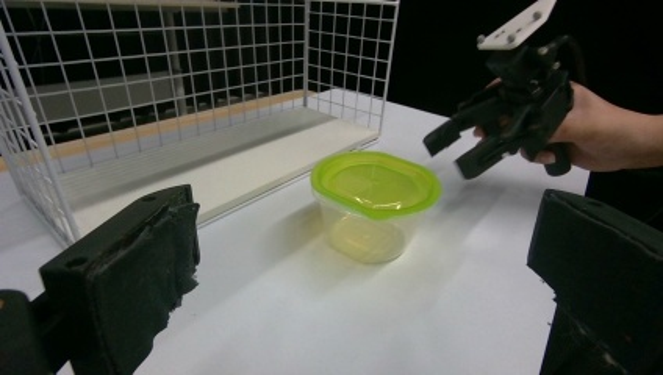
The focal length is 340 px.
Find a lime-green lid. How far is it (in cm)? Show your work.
Pixel: (380, 185)
Opposite edges: (316, 164), (433, 203)
Size in pixels = sqrt((433 - 316)^2 + (203 - 164)^2) = 123 px
Physical size ≈ 10.1 cm
Depth = focal length * physical size / size in pixels = 340 * 10.1 / 123 = 27.9 cm
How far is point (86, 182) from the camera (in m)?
0.325
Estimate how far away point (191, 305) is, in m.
0.229
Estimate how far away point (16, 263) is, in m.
0.249
